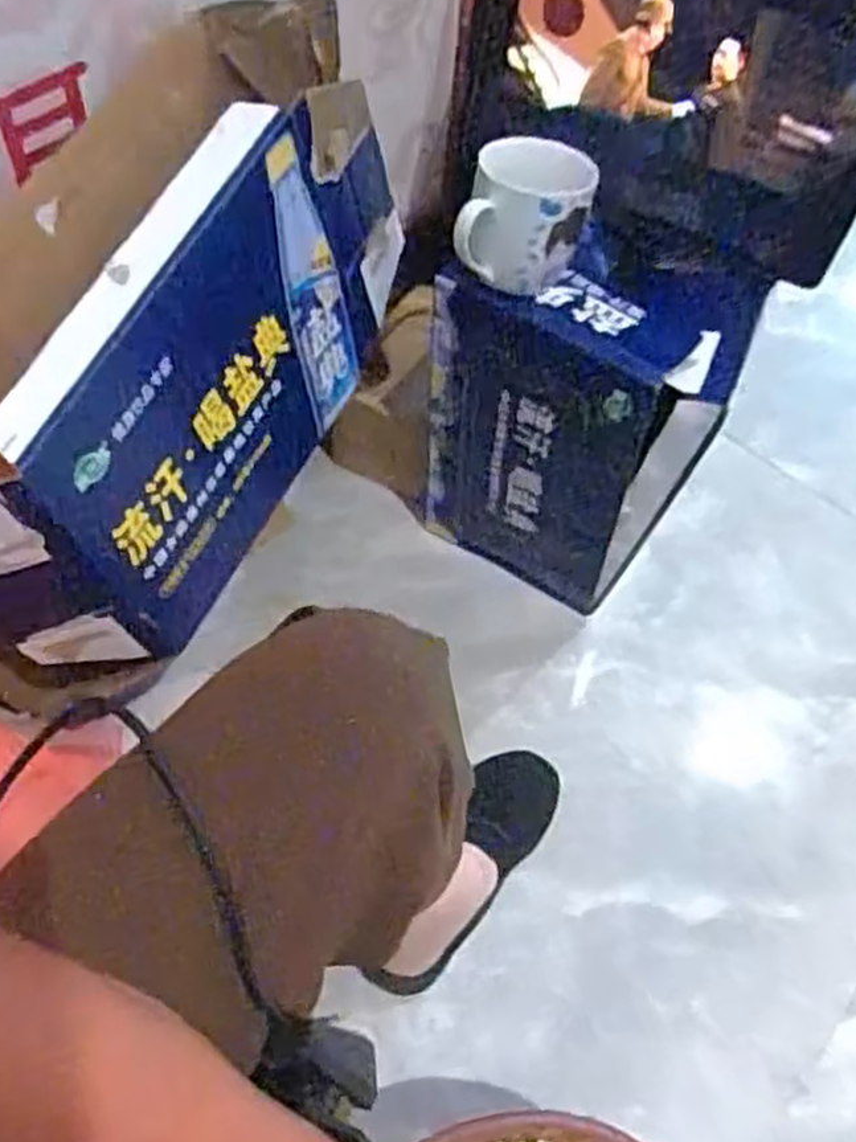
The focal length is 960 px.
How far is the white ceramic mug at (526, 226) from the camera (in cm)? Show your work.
Edges: (551, 139), (499, 291)
True span ≈ 11.6 cm
Span in the image = √((551 − 499)² + (291 − 139)²) = 161 px
Distance from the camera = focal length × true span / span in the image = 960 × 11.6 / 161 = 69.2 cm
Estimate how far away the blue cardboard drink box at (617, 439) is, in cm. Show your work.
Edges: (580, 271), (580, 614)
True span ≈ 30.9 cm
Span in the image = 614 − 271 = 343 px
Distance from the camera = focal length × true span / span in the image = 960 × 30.9 / 343 = 86.5 cm
